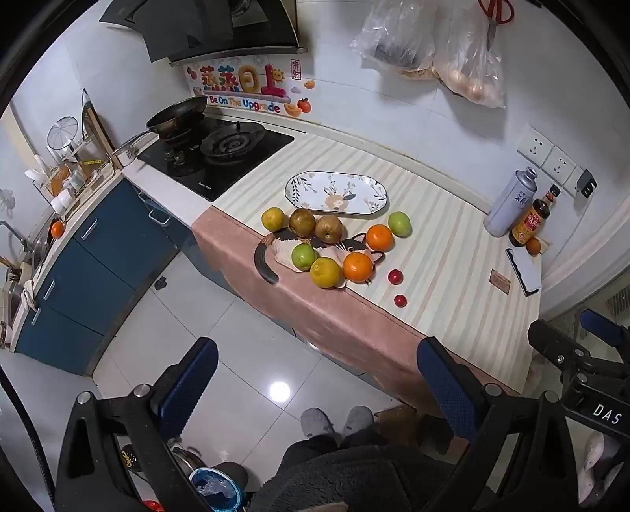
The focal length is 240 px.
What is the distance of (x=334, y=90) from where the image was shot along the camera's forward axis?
0.637 m

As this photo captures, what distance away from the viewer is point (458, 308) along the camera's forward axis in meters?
0.491

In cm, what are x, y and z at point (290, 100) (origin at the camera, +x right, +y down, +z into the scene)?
(-9.9, -63.8, 76.1)

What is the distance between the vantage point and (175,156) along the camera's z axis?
74.7cm

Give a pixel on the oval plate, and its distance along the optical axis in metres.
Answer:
(337, 193), 0.656 metres

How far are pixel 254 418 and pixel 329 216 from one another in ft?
3.507

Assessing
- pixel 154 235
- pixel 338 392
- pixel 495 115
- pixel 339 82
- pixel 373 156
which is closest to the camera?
pixel 495 115

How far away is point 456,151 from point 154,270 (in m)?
1.741

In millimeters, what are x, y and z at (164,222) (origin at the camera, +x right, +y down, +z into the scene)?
(-571, -169, 766)

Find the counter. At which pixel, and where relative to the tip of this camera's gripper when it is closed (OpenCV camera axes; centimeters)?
(433, 244), offset (30.6, -9.5, 44.9)

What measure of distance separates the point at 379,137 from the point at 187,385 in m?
0.826

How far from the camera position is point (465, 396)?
6.6 centimetres

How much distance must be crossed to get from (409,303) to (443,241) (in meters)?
0.218

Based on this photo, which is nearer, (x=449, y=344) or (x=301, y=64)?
(x=449, y=344)

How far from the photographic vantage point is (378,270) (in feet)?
1.786

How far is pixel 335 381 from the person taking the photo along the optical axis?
1133 mm

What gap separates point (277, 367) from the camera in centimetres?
117.0

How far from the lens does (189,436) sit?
951mm

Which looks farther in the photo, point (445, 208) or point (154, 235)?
point (154, 235)
